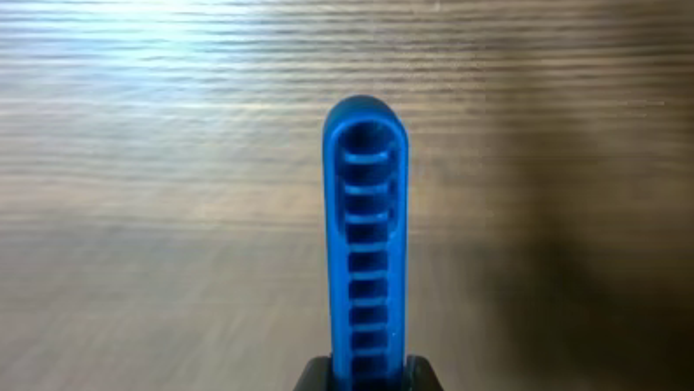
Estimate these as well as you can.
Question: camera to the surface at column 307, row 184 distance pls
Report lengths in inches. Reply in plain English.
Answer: From the lens, the surface at column 307, row 184 is about 6.1 inches away.

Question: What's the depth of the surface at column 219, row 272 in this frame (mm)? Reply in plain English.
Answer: The surface at column 219, row 272 is at a depth of 166 millimeters.

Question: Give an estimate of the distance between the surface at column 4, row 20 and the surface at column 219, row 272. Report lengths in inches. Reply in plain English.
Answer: A straight line from the surface at column 4, row 20 to the surface at column 219, row 272 would be 3.4 inches long.

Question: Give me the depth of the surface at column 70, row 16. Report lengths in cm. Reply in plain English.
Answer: Relative to the camera, the surface at column 70, row 16 sits at a depth of 14.7 centimeters.

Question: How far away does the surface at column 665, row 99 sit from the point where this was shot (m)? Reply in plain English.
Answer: The range from the camera to the surface at column 665, row 99 is 0.135 meters.

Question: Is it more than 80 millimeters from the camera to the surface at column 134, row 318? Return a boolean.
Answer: True

